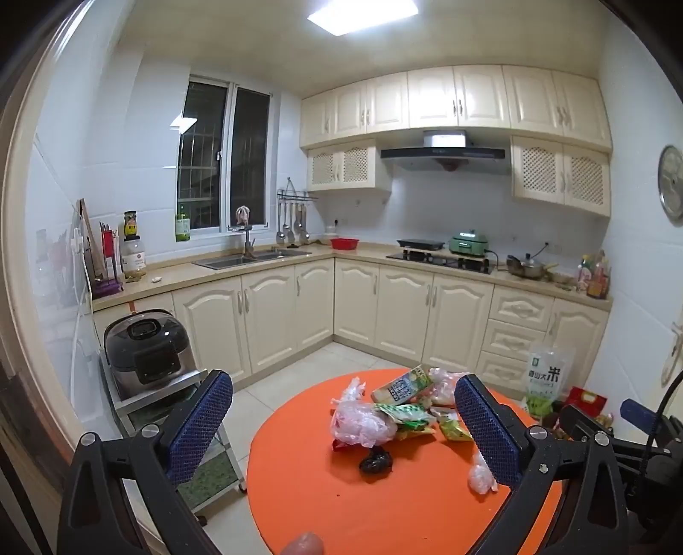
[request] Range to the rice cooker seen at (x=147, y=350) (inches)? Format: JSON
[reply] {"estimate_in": 21.9}
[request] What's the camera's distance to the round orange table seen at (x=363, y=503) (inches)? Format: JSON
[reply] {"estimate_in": 12.8}
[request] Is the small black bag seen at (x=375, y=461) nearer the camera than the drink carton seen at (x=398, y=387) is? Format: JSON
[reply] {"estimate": true}
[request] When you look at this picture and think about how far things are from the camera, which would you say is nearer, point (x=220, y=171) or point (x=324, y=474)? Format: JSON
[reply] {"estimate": "point (x=324, y=474)"}
